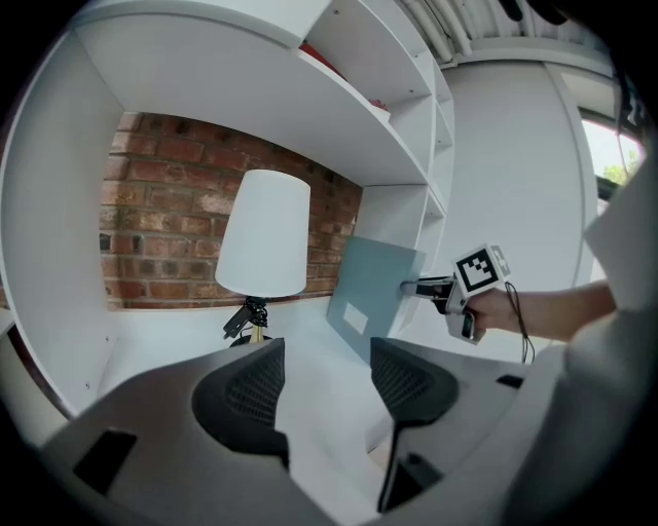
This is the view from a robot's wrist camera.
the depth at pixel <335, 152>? Maybe 32.4 cm.
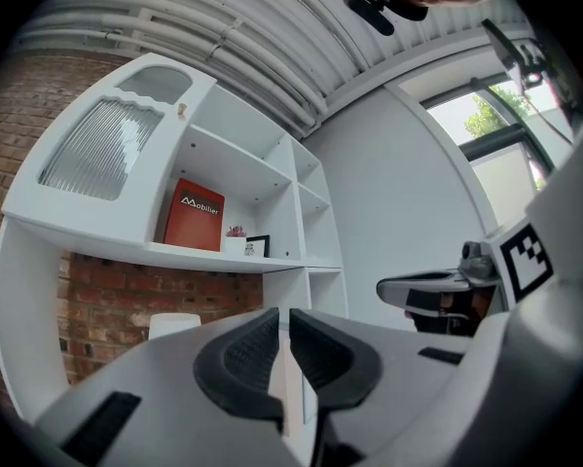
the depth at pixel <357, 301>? Maybe 85.4 cm.
